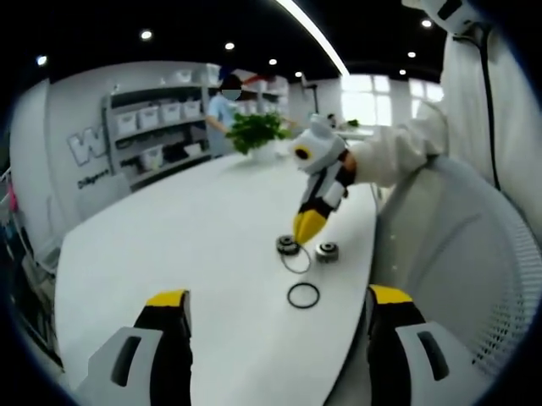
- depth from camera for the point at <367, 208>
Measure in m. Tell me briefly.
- The depth of the point at <367, 208> is 0.425m.
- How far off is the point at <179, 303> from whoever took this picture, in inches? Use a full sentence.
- Relative to the camera, the point at <179, 303> sits at a depth of 3.2in.
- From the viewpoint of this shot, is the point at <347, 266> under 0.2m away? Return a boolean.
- False
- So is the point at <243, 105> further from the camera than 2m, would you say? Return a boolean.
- True
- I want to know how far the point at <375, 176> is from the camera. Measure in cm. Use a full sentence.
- From the viewpoint of this photo, the point at <375, 176> is 29.4cm away.
